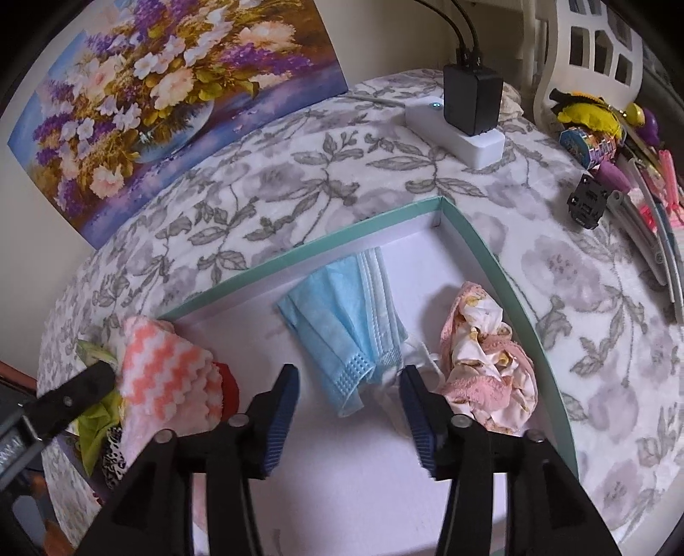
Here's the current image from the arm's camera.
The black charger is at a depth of 0.17m.
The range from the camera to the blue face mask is 0.15m.
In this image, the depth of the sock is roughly 0.14m.
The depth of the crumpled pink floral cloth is 0.12m.
